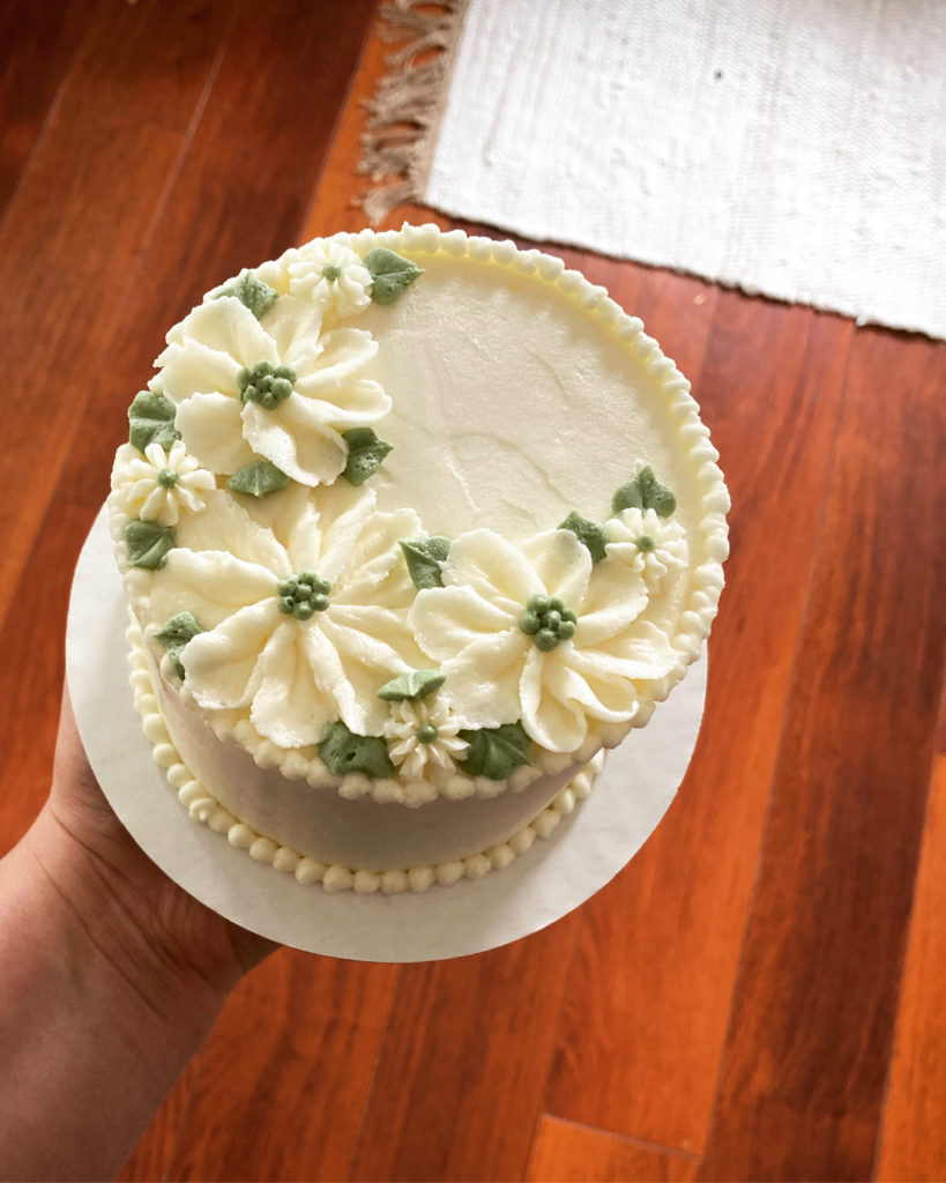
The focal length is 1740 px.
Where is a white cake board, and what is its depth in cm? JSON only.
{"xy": [359, 915], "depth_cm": 49.5}
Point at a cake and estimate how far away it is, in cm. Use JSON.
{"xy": [407, 552], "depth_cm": 44.6}
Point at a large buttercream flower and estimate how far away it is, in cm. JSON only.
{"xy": [539, 637], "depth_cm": 43.7}
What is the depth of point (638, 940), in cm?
68.7
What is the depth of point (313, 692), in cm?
43.8
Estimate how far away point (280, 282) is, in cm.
47.8
